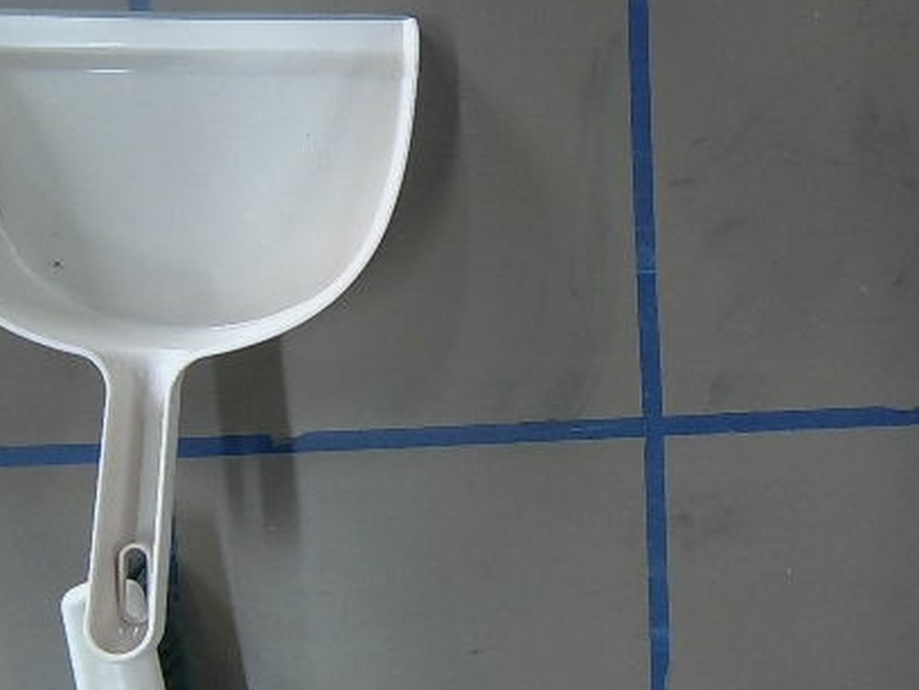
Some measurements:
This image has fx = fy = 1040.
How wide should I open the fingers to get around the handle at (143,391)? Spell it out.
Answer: three centimetres
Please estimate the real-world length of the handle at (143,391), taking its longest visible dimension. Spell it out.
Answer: thirteen centimetres
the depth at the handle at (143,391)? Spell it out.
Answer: forty-five centimetres
